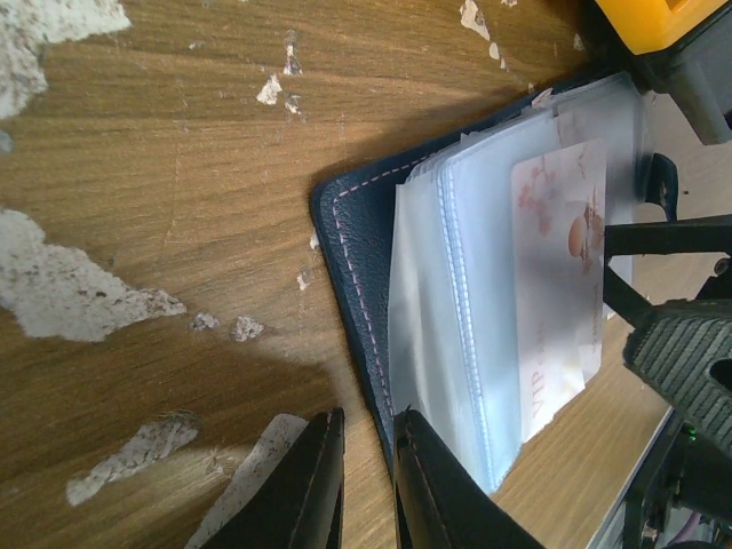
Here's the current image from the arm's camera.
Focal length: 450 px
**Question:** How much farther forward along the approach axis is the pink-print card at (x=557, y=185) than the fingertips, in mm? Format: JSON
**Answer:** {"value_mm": 54}

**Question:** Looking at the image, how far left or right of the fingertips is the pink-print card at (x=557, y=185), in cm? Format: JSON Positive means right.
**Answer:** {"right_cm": 5.4}

